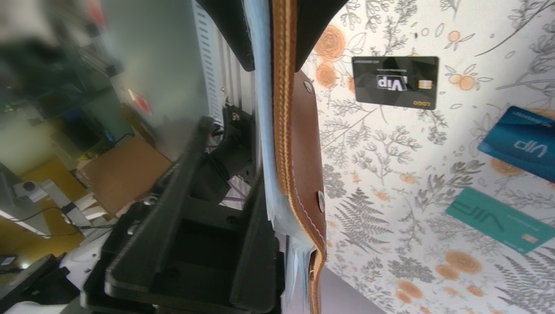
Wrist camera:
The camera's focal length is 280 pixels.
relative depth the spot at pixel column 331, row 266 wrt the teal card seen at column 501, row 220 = 33.0 cm
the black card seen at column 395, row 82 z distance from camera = 28.6 cm
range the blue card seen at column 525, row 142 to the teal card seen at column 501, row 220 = 10.3 cm
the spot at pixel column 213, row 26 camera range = 40.6 cm
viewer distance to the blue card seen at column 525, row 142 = 24.2 cm
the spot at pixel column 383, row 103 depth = 30.9 cm
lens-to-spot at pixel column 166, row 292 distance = 12.8 cm
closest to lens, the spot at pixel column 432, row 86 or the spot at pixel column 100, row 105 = the spot at pixel column 432, row 86
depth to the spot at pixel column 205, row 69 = 48.5 cm
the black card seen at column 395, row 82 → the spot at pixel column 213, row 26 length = 26.9 cm
